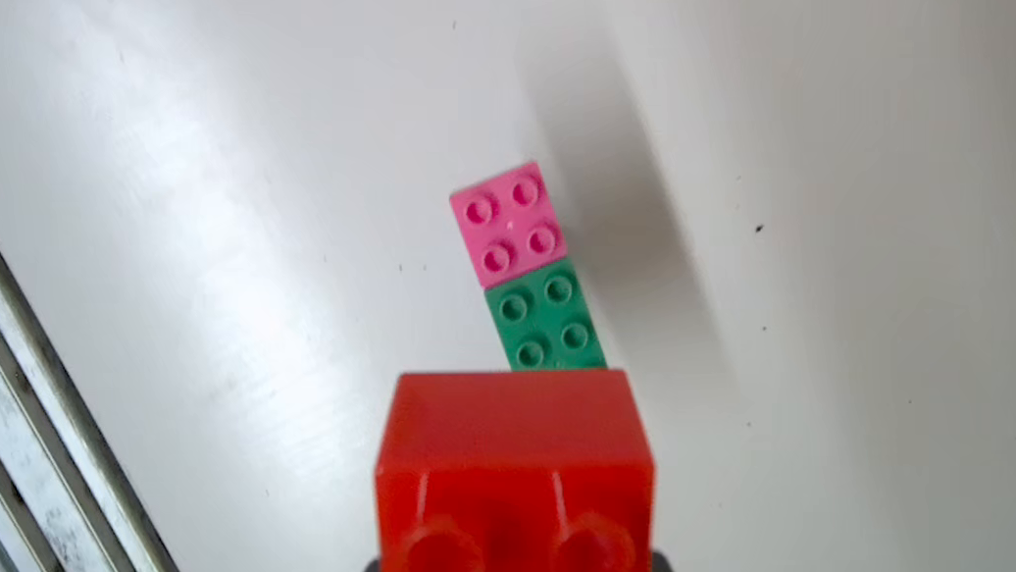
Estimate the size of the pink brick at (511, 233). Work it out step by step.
Actual size ≈ 3.2 cm
Edge pixels: (491, 179), (527, 272)
Size in pixels = √((527 − 491)² + (272 − 179)²) = 100 px
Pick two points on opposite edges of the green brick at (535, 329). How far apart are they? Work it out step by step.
Actual size ≈ 3.2 cm
Edge pixels: (503, 341), (589, 311)
Size in pixels = √((589 − 503)² + (341 − 311)²) = 91 px
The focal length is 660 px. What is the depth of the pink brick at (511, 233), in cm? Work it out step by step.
Distance = focal length × actual size ÷ size in pixels = 660 × 3.2 ÷ 100 = 21.1 cm
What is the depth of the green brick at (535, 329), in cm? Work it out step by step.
Distance = focal length × actual size ÷ size in pixels = 660 × 3.2 ÷ 91 = 23.2 cm
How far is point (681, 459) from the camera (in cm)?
33.4
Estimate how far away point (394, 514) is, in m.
0.076
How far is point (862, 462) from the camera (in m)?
0.341
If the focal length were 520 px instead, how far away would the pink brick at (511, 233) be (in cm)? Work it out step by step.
Distance = focal length × actual size ÷ size in pixels = 520 × 3.2 ÷ 100 = 16.6 cm
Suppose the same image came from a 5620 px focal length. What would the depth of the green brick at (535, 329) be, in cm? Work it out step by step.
Distance = focal length × actual size ÷ size in pixels = 5620 × 3.2 ÷ 91 = 197.6 cm
